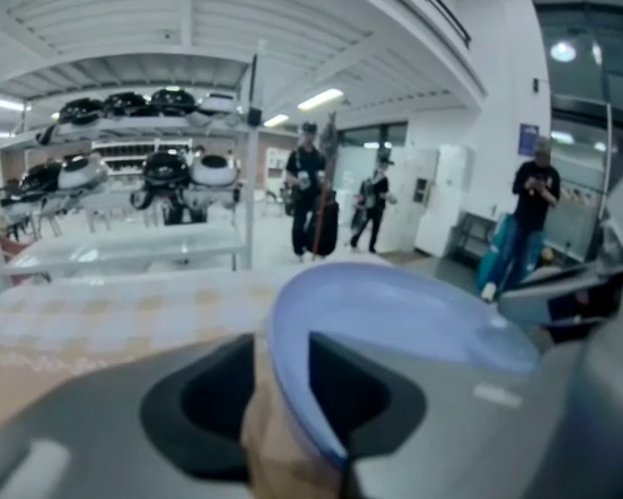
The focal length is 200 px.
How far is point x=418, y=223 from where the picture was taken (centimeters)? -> 301.2
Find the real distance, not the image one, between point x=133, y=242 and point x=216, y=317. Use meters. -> 1.472
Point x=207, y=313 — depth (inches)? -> 7.7
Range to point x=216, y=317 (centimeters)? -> 19.4
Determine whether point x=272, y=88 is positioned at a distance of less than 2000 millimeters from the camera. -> no
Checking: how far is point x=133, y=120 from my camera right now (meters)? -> 0.631
